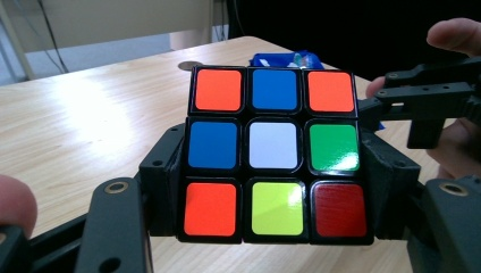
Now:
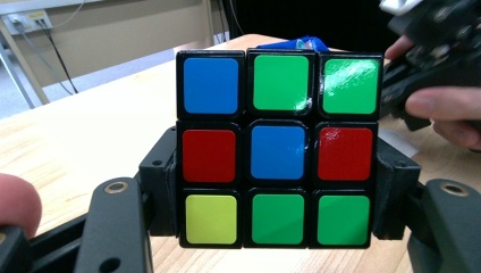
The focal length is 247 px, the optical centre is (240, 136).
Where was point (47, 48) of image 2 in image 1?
[35, 12]
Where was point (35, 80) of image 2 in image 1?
[19, 44]
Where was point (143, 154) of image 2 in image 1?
[132, 148]
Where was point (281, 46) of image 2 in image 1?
[279, 57]
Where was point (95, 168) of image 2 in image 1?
[82, 157]
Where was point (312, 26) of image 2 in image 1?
[310, 35]
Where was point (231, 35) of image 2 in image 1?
[230, 31]
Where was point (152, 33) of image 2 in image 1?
[150, 15]
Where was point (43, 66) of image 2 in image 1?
[29, 31]
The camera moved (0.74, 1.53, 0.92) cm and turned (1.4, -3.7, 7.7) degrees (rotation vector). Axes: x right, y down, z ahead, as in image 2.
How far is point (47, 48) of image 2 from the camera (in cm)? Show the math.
Match in image 1: (35, 12)
Lens distortion: small
Corrected for the turn = (35, 12) rotated by (-1.4, 3.7, -7.7) degrees = (49, 51)
Parallax in y = 51 − 48 = 3 px, too small to triangulate
Depth by eye ≈ 121.0 cm
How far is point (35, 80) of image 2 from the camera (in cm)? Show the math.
Match in image 1: (19, 44)
Lens distortion: small
Corrected for the turn = (19, 44) rotated by (-1.4, 3.7, -7.7) degrees = (38, 83)
Parallax in x = 38 − 35 = 3 px, too small to triangulate
Depth by eye ≈ 123.6 cm
